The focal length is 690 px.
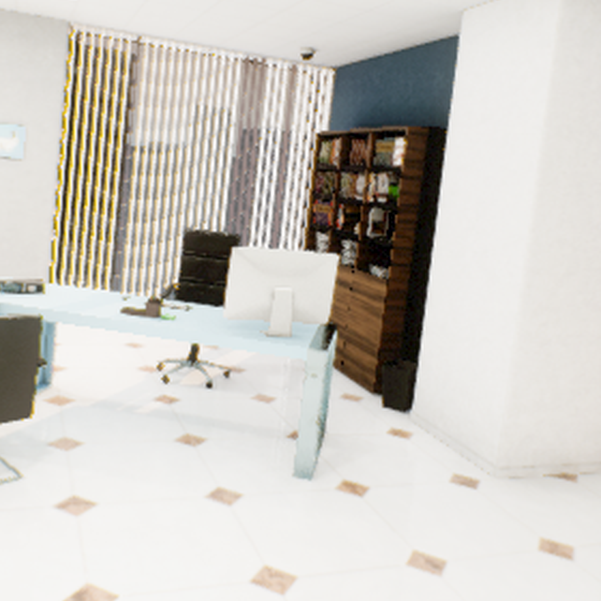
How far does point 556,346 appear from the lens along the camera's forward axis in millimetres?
4387

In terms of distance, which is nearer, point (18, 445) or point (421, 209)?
point (18, 445)

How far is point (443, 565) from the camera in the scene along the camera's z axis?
10.9 feet

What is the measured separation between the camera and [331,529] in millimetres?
3502

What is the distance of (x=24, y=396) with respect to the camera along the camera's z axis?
11.3ft

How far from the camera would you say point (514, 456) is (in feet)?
14.5

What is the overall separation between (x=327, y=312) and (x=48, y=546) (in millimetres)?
1992

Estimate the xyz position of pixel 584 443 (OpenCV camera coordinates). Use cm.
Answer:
(182, 89, 463)

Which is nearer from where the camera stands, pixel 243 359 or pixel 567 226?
pixel 567 226

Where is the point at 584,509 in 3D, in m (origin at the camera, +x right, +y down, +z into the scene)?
(1.60, 1.16, 4.11)

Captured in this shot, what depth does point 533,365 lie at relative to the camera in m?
4.34

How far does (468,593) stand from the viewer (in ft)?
10.2

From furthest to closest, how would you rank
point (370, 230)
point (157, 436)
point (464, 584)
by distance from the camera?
point (370, 230)
point (157, 436)
point (464, 584)

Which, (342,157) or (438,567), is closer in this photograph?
(438,567)

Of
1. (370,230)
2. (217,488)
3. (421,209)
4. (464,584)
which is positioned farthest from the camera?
(370,230)

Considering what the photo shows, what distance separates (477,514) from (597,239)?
183 centimetres

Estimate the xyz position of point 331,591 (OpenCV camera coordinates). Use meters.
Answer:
(0.12, 1.19, 2.99)

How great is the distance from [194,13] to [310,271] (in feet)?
9.62

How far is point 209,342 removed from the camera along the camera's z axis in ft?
13.0

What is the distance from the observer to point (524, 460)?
14.7 ft

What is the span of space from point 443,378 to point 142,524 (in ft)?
7.97

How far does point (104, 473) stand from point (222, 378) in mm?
2007

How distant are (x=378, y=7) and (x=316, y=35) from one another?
4.06 ft
